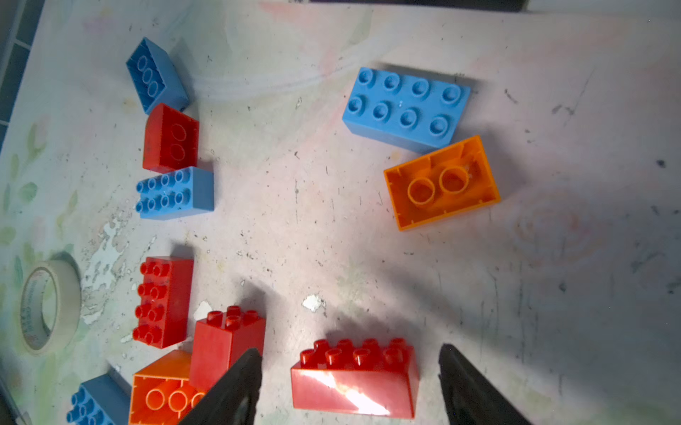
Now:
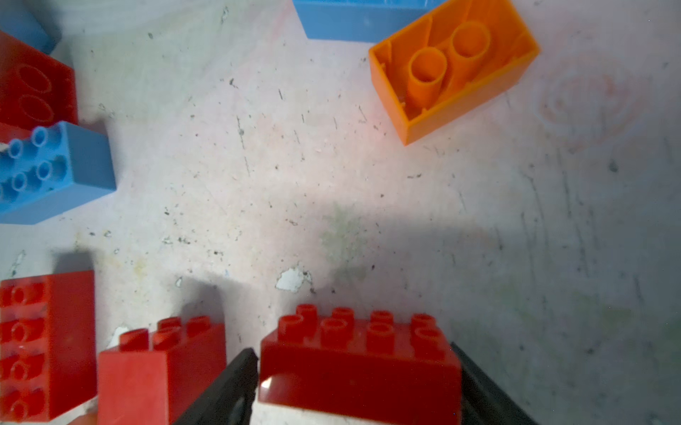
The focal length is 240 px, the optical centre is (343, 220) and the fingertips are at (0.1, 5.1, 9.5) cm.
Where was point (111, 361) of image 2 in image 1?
[202, 328]
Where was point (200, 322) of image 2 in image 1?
[252, 315]
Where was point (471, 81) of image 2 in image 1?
[448, 210]
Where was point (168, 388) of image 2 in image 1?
[230, 353]
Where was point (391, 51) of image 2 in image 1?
[399, 173]
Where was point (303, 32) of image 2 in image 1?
[348, 129]
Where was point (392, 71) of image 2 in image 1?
[397, 187]
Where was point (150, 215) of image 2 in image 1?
[231, 233]
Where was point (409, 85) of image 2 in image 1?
[408, 198]
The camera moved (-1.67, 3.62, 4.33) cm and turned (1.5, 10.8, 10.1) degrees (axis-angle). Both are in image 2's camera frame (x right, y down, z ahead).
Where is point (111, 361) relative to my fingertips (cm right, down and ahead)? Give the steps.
In image 1: (202, 328)
Lens distortion: small
Corrected for the turn = (202, 328) rotated by (-1.5, -10.8, -10.1) degrees = (157, 382)
Disparity in x = 157 - 111 = 46 px
Pixels from centre = 157 - 343 = -186 px
Depth = (focal length * move right - pixels from centre * move ahead) / disparity = (240 * (-1.67) - (-186) * 4.33) / 46 = (-400.8 - (-805.38)) / 46 = 404.58 / 46 = 8.8 cm
Right of the camera ~ -8.6 cm
Down from the camera ~ 4.8 cm
From the fingertips = (right, down, depth) - fingertips = (-8.6, 4.8, 8.8) - (0.1, 5.1, 9.5) = (-8.7, -0.3, -0.7) cm
Between the fingers? no
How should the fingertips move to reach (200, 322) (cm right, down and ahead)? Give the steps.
In image 1: (252, 315)
Lens distortion: small, but non-square pixels can throw off triangulation
Depth ~ 10.9 cm
Right of the camera ~ -6.5 cm
Down from the camera ~ 4.4 cm
From the fingertips = (right, down, depth) - fingertips = (-6.5, 4.4, 10.9) - (0.1, 5.1, 9.5) = (-6.6, -0.7, 1.4) cm
Between the fingers? no
